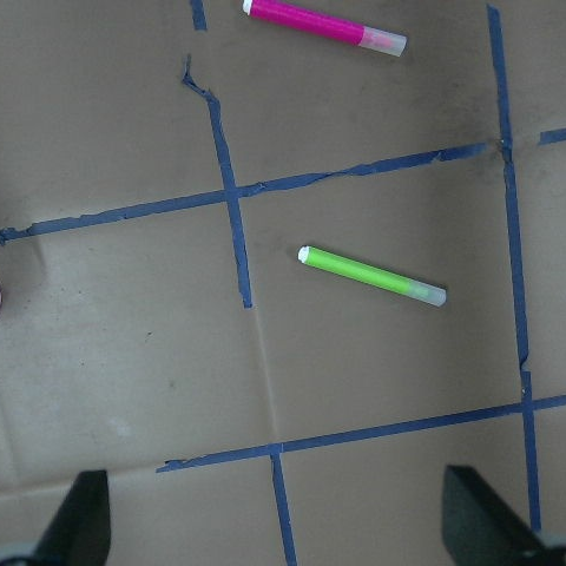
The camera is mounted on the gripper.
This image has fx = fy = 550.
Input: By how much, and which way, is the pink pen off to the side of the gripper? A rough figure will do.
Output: right: 0.10 meters
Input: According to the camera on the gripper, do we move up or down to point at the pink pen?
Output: up
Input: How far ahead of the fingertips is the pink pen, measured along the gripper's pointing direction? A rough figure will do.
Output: about 0.30 meters
